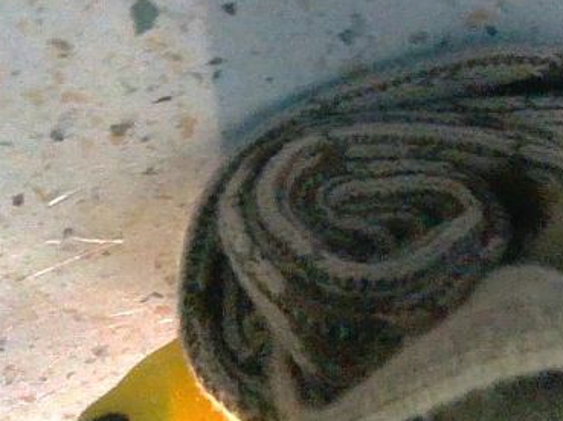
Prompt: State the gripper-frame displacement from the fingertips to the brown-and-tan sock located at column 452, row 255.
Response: 0.6in right / 1.0in up / 0.3in back.

